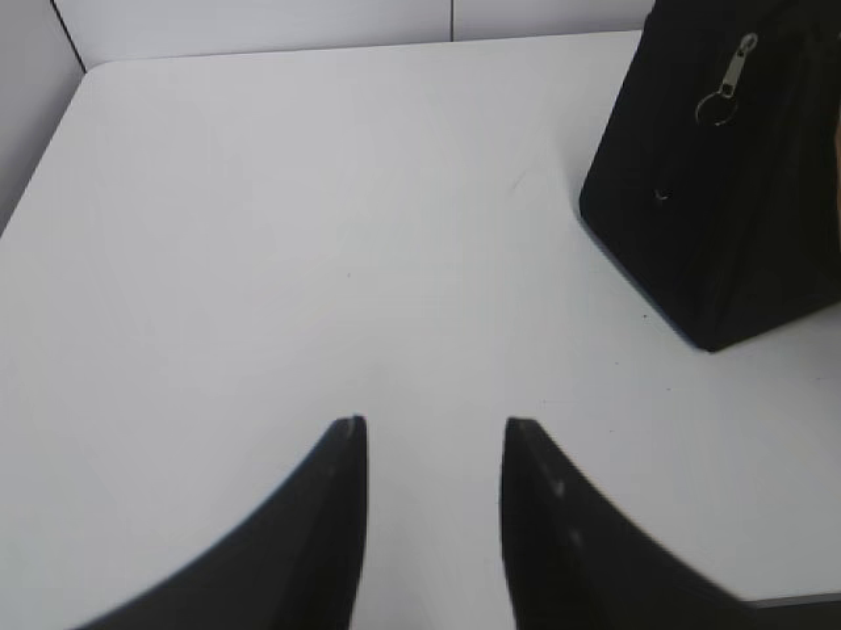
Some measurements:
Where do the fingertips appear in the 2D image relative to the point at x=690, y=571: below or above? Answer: above
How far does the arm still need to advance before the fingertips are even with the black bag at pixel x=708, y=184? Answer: 27.2 centimeters
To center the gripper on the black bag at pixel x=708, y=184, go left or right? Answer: right
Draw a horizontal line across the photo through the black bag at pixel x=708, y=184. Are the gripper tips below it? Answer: yes
